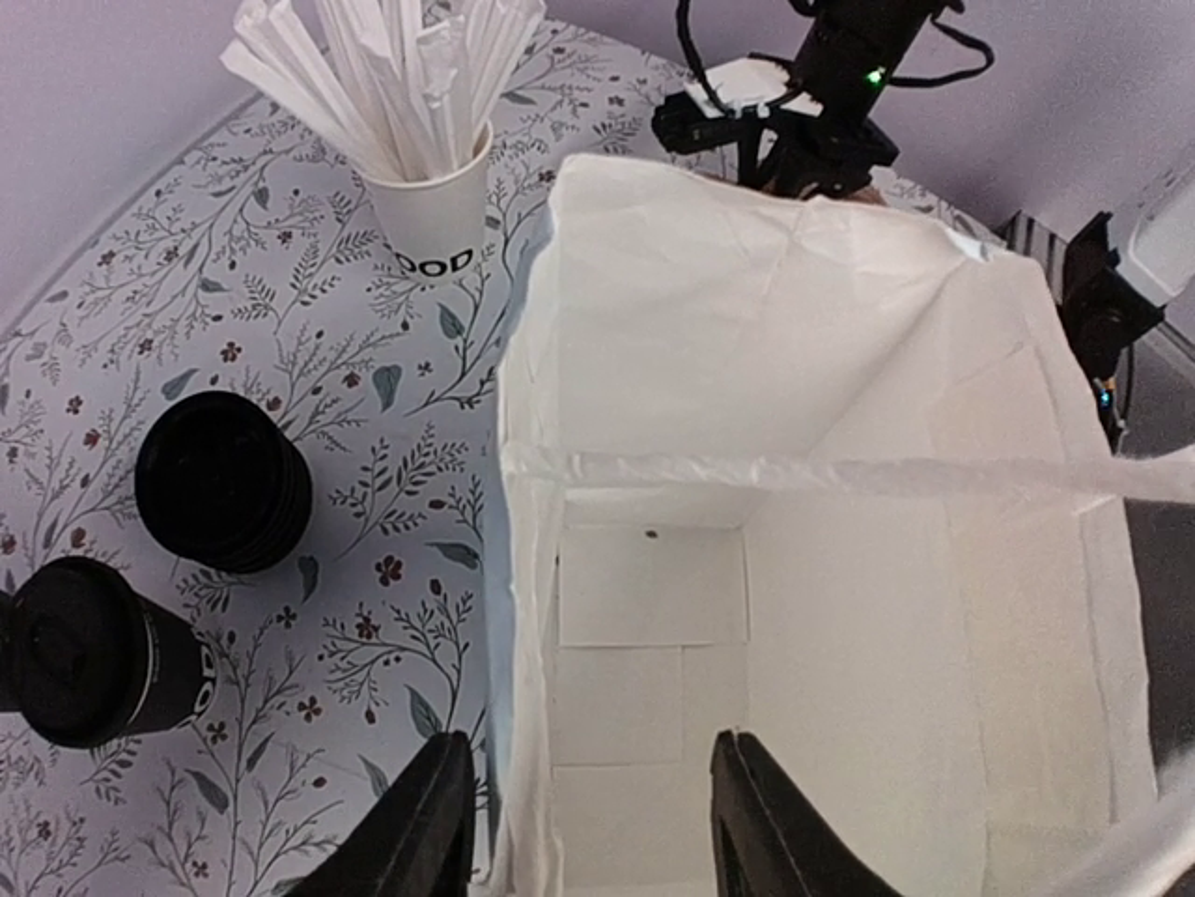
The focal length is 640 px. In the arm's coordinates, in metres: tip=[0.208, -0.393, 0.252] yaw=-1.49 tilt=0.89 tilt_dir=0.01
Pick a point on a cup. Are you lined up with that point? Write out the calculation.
Cup: at (109, 668)
Where the gripper would land if it went straight down: (552, 732)
Gap right in the image: about -0.191 m
Gap up in the image: about 0.006 m
Image right, in the arm's axes = (cos(yaw), sin(yaw)) = (cos(-1.49), sin(-1.49)) = (0.081, -0.997)
Image up, in the arm's axes = (-sin(yaw), cos(yaw)) = (0.997, 0.081)
Move = gap right * image right + gap up * image up = -0.191 * (0.081, -0.997) + 0.006 * (0.997, 0.081) = (-0.009, 0.191) m
Target = tip + move = (0.208, -0.393) + (-0.009, 0.191) = (0.199, -0.202) m
Distance to move = sqrt((-0.009)^2 + 0.191^2) = 0.191 m
Lined up (within 0.02 m)? 0.191 >= 0.02, so no
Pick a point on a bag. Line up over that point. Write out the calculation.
Bag: at (790, 393)
Where the gripper would land if it went straight down: (552, 732)
Gap right in the image: about 0.070 m
Gap up in the image: about 0.107 m
Image right, in the arm's axes = (cos(yaw), sin(yaw)) = (cos(-1.49), sin(-1.49)) = (0.081, -0.997)
Image up, in the arm's axes = (-sin(yaw), cos(yaw)) = (0.997, 0.081)
Move = gap right * image right + gap up * image up = 0.070 * (0.081, -0.997) + 0.107 * (0.997, 0.081) = (0.112, -0.061) m
Target = tip + move = (0.208, -0.393) + (0.112, -0.061) = (0.320, -0.454) m
Distance to move = sqrt(0.112^2 + (-0.061)^2) = 0.128 m
Lined up to begin with (within 0.02 m)? 0.128 >= 0.02, so no
